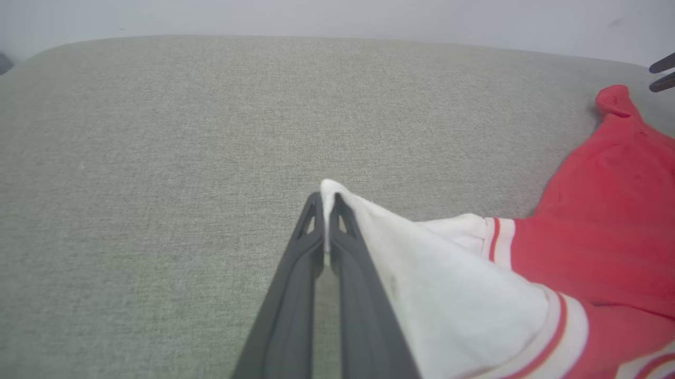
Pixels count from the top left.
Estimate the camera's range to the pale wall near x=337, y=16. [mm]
about 516 mm
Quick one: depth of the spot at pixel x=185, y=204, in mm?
about 164 mm
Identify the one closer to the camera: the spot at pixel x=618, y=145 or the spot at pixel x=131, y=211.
the spot at pixel x=131, y=211
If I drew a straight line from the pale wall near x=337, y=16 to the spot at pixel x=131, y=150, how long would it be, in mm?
about 478 mm
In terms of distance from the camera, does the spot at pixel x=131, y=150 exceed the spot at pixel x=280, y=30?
nope
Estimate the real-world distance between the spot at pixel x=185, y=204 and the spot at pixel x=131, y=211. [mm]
about 32 mm
